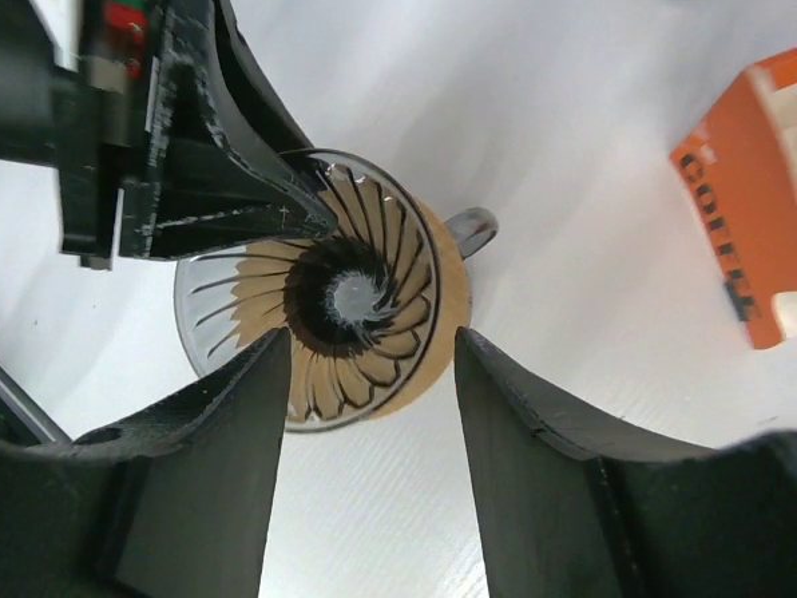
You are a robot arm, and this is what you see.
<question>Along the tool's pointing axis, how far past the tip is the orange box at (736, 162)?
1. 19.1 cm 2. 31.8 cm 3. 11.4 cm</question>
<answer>3.</answer>
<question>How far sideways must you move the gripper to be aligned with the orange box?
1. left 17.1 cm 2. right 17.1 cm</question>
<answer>2.</answer>
